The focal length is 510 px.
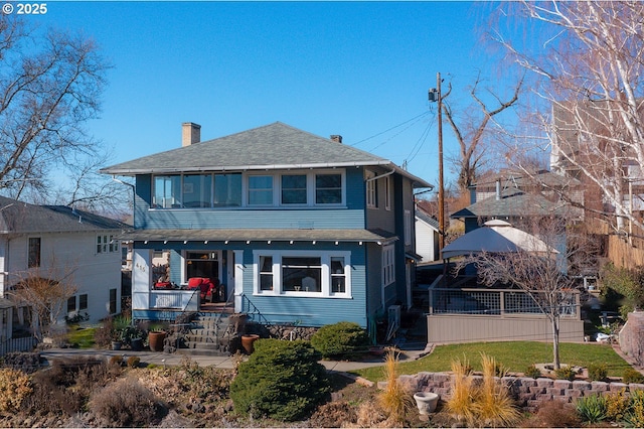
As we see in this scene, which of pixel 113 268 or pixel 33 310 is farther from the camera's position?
pixel 113 268

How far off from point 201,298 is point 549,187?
46.1ft

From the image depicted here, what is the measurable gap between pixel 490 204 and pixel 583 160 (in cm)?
1486

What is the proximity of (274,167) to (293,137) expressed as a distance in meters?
3.06

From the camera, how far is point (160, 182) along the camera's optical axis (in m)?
19.0

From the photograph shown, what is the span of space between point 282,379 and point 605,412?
6.76m

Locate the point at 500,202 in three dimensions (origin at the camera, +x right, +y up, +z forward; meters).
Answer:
(8.22, 0.53, 23.67)

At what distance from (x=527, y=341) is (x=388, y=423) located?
6.81 m

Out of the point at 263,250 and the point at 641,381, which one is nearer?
the point at 641,381

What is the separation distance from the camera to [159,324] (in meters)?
18.0

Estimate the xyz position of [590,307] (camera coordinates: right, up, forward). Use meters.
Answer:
(10.22, -3.55, 19.59)

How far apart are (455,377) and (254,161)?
9.90 m

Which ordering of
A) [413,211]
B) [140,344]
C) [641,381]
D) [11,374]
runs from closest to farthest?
[641,381]
[11,374]
[140,344]
[413,211]

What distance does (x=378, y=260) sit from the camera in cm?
1844

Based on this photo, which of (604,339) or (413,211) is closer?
(604,339)

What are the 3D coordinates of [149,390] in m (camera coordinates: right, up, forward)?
(-4.32, -4.40, 12.88)

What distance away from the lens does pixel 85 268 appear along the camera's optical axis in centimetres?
2858

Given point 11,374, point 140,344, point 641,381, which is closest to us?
point 641,381

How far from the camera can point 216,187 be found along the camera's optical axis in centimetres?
1856

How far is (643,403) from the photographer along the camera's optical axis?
32.8 feet

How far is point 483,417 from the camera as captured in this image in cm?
1046

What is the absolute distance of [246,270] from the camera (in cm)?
1756

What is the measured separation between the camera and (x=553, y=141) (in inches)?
345
